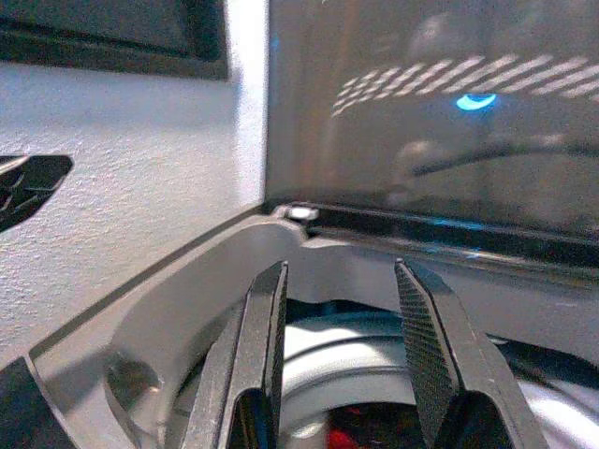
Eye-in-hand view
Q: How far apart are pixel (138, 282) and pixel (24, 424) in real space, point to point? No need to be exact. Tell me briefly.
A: 13 cm or so.
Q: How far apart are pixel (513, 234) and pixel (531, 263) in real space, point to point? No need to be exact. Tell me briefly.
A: 3 cm or so.
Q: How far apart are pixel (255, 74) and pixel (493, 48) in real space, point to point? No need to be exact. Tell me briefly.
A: 39 cm or so.
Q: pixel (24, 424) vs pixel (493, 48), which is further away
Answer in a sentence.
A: I'd go with pixel (493, 48).
